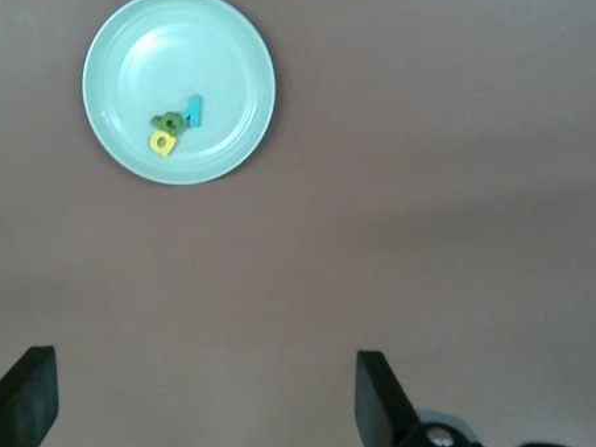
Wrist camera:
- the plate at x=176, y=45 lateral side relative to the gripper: left
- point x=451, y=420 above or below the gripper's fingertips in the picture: below
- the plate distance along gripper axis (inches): 15.3
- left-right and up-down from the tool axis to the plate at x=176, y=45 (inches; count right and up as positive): [-2.2, 6.0]
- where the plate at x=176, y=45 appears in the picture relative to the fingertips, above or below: above
